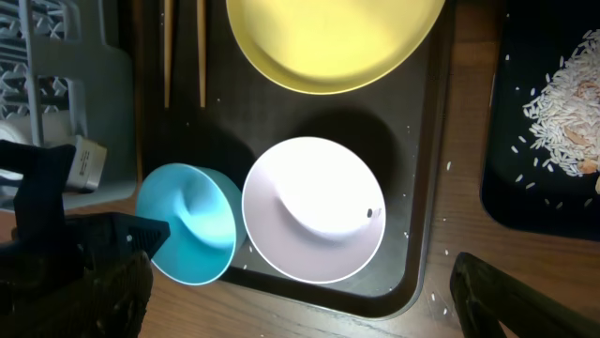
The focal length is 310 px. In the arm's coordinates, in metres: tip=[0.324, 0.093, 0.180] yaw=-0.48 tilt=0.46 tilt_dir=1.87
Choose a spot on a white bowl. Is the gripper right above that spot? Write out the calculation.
White bowl: pixel (313, 205)
Where the gripper would land: (367, 186)
Error right in the picture ~ -0.050 m
Error up in the picture ~ -0.021 m
Picture right, in the arm's axes = (cos(yaw), sin(yaw)) = (cos(-0.48), sin(-0.48)) = (0.887, -0.462)
Picture up, in the arm's axes = (-sin(yaw), cos(yaw)) = (0.462, 0.887)
Move = error right * picture right + error up * picture up = -0.050 * (0.887, -0.462) + (-0.021) * (0.462, 0.887) = (-0.054, 0.004) m
Goal = tip + move = (0.324, 0.093) + (-0.054, 0.004) = (0.270, 0.097) m
Length of the move = sqrt((-0.054)**2 + 0.004**2) = 0.054 m
Lined up (within 0.02 m)? 0.054 >= 0.02, so no
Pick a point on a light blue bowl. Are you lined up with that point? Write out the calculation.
Light blue bowl: pixel (190, 197)
Where the gripper would land: (367, 186)
Error right in the picture ~ -0.191 m
Error up in the picture ~ -0.025 m
Picture right, in the arm's axes = (cos(yaw), sin(yaw)) = (cos(-0.48), sin(-0.48)) = (0.887, -0.462)
Picture up, in the arm's axes = (-sin(yaw), cos(yaw)) = (0.462, 0.887)
Move = error right * picture right + error up * picture up = -0.191 * (0.887, -0.462) + (-0.025) * (0.462, 0.887) = (-0.181, 0.066) m
Goal = tip + move = (0.324, 0.093) + (-0.181, 0.066) = (0.143, 0.159) m
Length of the move = sqrt((-0.181)**2 + 0.066**2) = 0.193 m
Lined up (within 0.02 m)? 0.193 >= 0.02, so no
